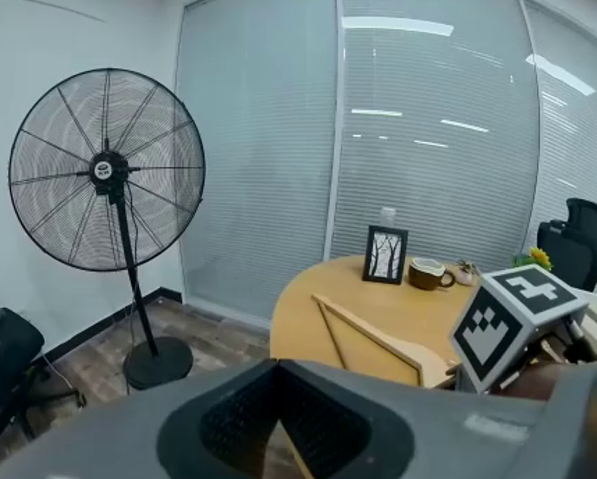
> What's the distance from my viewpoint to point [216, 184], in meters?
1.205 meters
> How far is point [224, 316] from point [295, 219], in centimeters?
89.5 centimeters
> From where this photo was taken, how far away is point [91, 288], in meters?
0.921 meters
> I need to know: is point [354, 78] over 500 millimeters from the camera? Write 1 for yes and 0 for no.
1
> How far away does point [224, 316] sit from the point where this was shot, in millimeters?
1409 millimeters
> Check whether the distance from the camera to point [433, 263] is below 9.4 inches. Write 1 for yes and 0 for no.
0
